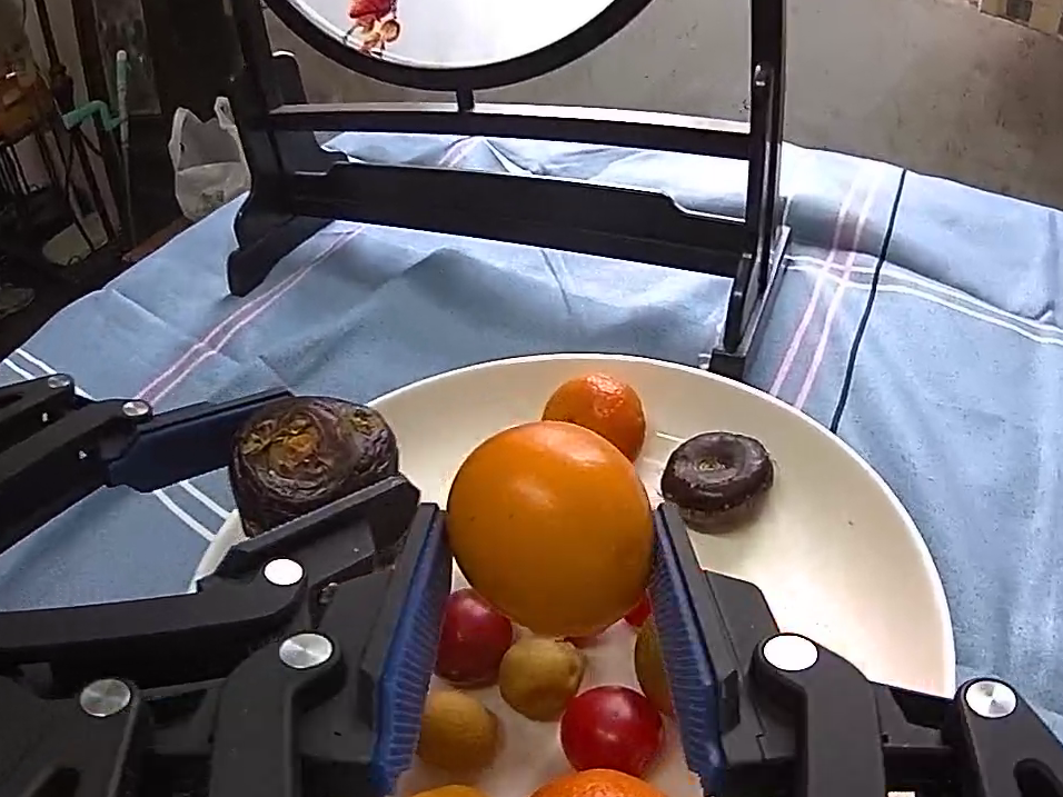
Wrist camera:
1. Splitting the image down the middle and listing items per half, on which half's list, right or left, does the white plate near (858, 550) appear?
right
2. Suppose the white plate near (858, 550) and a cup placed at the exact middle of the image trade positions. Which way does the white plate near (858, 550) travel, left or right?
left
